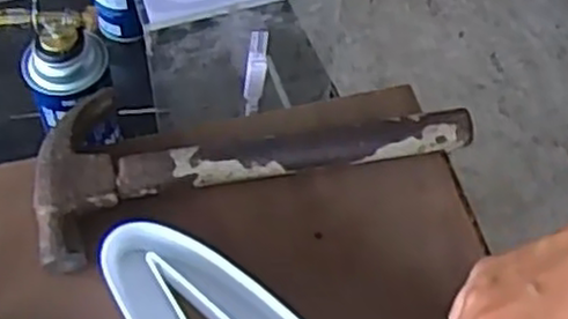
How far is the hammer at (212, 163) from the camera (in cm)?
56.5
